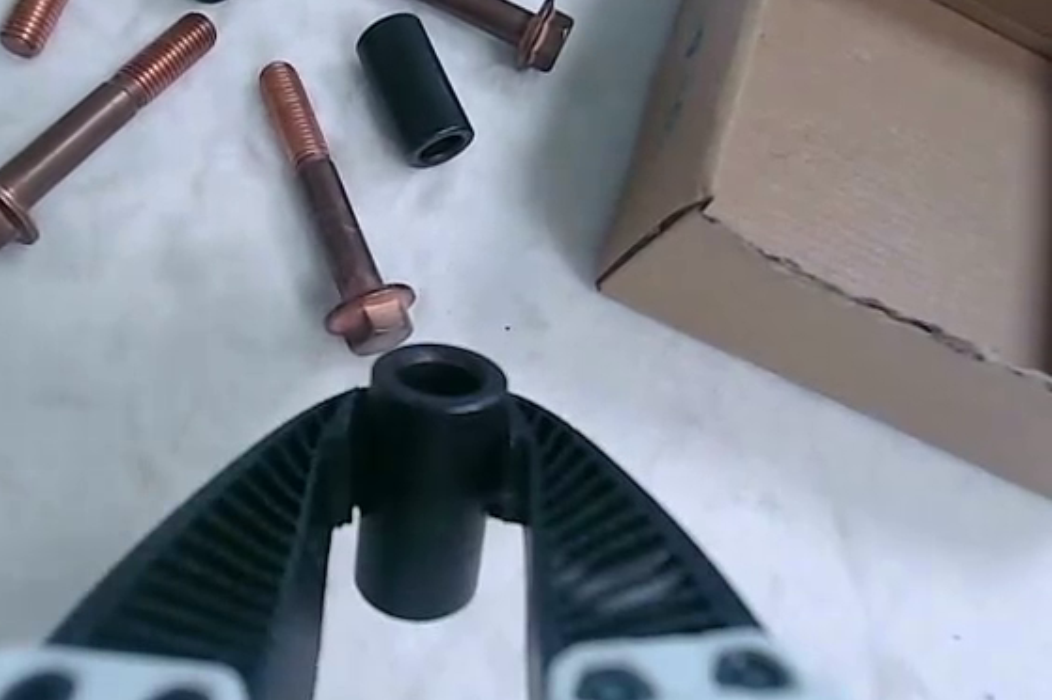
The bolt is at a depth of 0.194 meters.
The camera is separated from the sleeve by 0.203 meters.
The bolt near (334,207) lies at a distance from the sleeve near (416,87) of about 0.036 meters.
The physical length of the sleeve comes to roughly 0.037 meters.
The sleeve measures 0.016 meters across.
